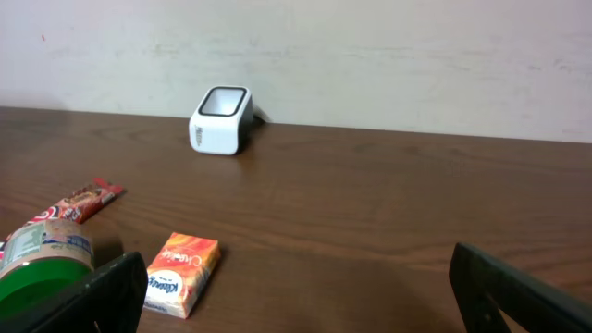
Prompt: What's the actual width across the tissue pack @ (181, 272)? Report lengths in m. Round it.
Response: 0.05 m

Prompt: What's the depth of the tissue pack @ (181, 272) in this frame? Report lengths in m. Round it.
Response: 0.27 m

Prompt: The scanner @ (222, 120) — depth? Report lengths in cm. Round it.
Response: 49 cm

